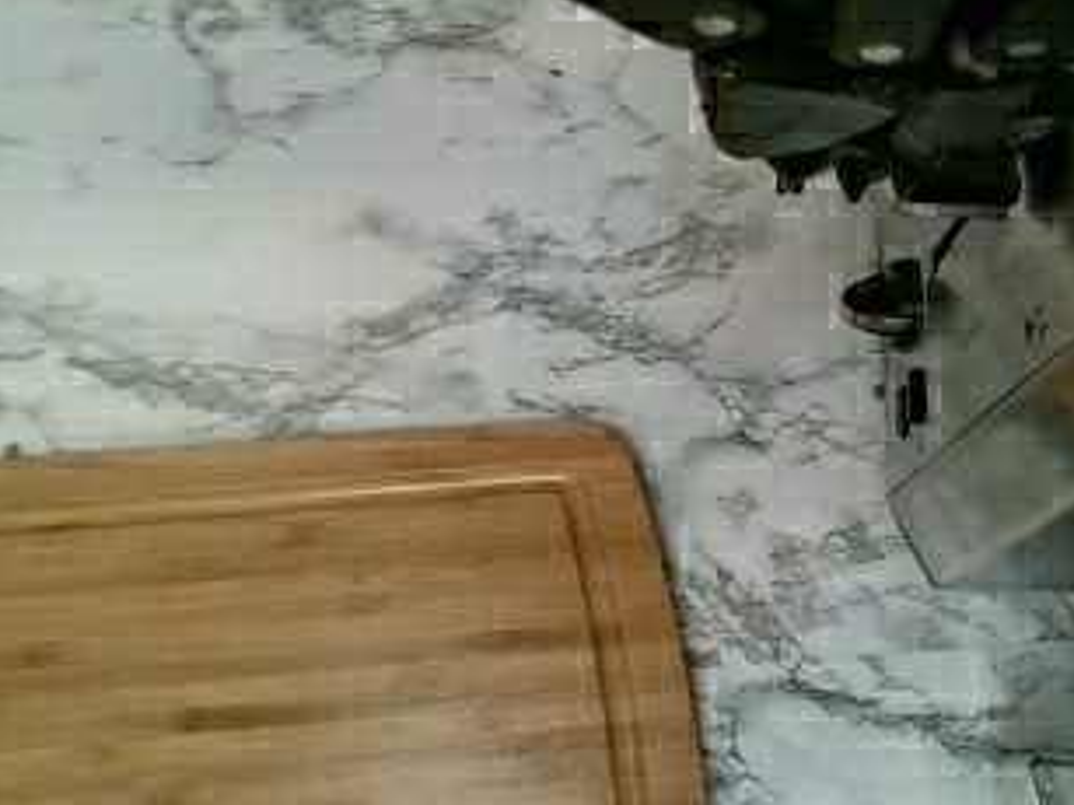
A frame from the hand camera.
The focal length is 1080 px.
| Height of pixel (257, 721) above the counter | 2 centimeters |
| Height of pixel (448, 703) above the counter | 2 centimeters |
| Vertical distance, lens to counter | 35 centimeters |
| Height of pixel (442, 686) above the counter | 2 centimeters |
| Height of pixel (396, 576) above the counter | 2 centimeters |
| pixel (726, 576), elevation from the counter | 0 centimeters |
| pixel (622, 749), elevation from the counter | 2 centimeters |
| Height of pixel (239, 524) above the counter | 2 centimeters |
